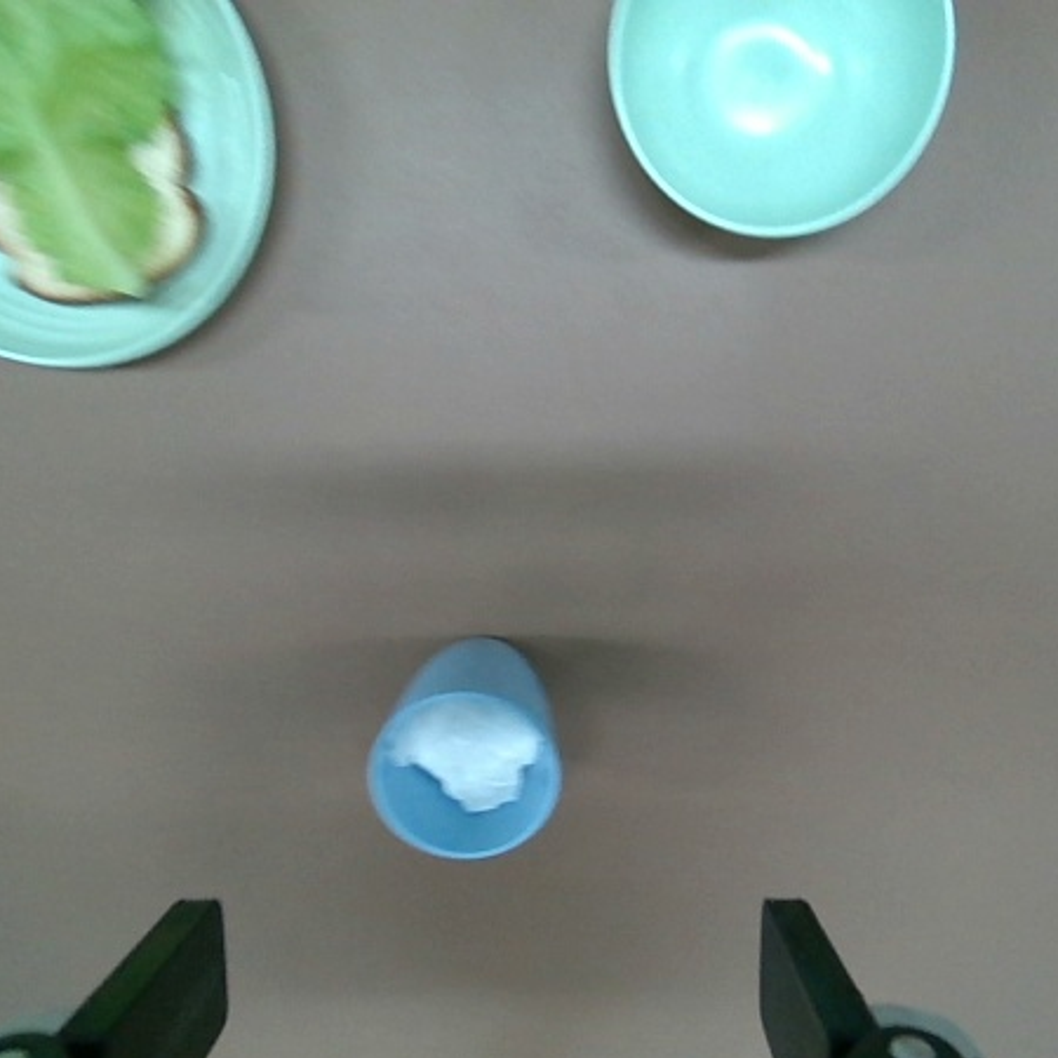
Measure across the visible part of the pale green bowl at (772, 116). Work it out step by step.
Actual size ≈ 12.6 cm
Opposite edges: (619, 118), (939, 118)
Size in the image = 939 - 619 = 320 px
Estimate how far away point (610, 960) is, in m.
0.531
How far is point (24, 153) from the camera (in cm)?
37.8
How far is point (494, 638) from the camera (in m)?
0.475
